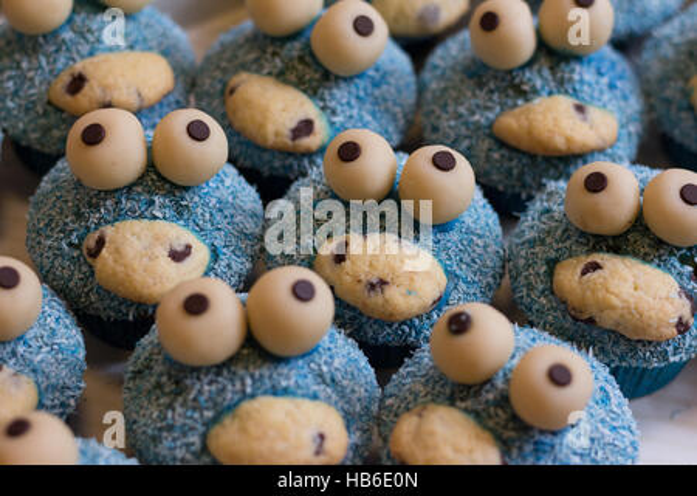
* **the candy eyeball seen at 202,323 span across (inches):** 1.0
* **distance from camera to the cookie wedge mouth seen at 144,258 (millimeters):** 435
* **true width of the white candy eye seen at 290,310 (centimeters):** 2.5
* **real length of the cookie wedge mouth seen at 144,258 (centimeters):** 3.9
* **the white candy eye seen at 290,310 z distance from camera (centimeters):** 37.9
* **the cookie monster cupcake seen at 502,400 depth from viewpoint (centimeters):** 38.8
